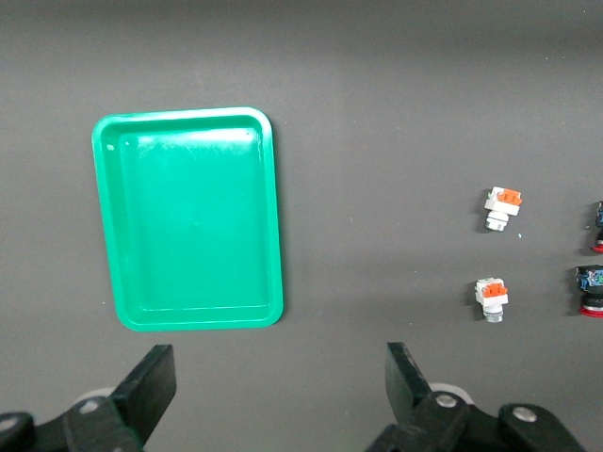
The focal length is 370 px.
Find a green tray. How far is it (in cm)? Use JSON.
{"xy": [187, 188], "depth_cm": 56.3}
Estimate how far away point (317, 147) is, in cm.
54.9
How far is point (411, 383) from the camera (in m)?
0.118
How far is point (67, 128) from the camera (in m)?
0.553
